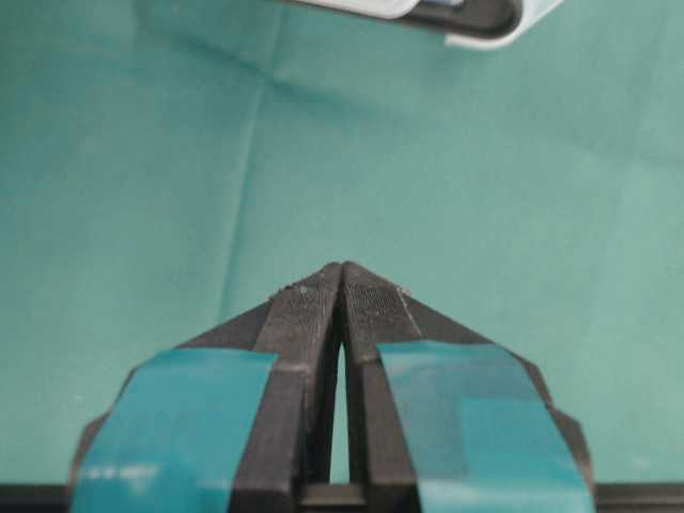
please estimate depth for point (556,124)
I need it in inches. That's 12.3 in.
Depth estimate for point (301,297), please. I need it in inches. Point (301,297) sits about 4.6 in away.
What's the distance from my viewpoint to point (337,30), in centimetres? Close to 31.3 cm.
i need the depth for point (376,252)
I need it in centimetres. 32.6 cm from the camera.
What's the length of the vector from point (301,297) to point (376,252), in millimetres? Approximately 212 mm.
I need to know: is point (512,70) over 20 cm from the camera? yes
